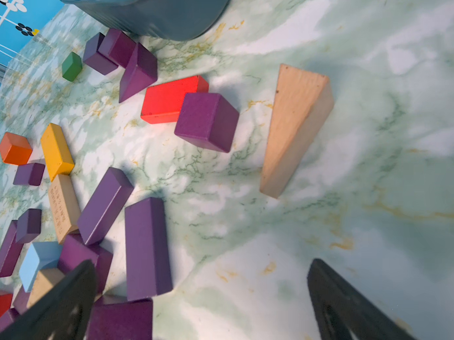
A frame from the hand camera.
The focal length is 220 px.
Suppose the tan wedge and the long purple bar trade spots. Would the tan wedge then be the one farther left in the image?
yes

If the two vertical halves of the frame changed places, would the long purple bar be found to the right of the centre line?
yes

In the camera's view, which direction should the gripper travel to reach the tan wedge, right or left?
right

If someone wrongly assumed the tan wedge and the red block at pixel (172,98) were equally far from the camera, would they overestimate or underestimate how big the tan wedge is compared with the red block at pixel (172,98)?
overestimate

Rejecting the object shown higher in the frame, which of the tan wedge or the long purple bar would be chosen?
the long purple bar

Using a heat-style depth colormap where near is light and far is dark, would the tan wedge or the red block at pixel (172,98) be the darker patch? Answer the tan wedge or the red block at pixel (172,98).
the red block

